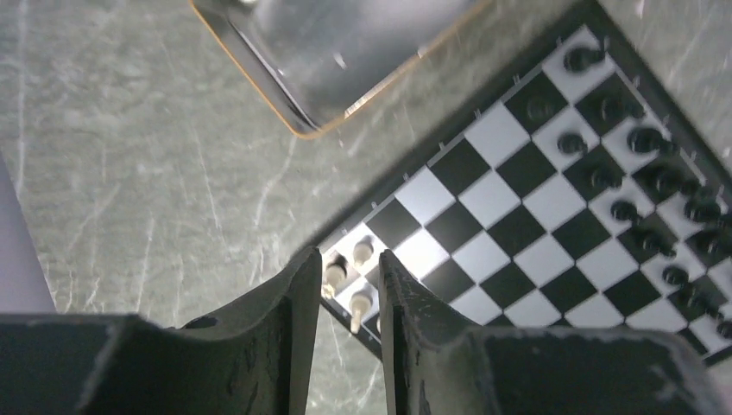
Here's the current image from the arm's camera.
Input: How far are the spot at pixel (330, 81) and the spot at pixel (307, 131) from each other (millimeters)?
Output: About 40 mm.
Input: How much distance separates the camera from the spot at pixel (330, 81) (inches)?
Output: About 10.7 in.
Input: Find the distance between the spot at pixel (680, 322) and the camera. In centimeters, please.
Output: About 27.6 cm.
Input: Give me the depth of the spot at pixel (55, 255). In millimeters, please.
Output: About 352 mm.
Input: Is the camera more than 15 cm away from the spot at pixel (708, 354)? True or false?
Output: True.
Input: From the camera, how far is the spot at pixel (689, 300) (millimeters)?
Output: About 266 mm.
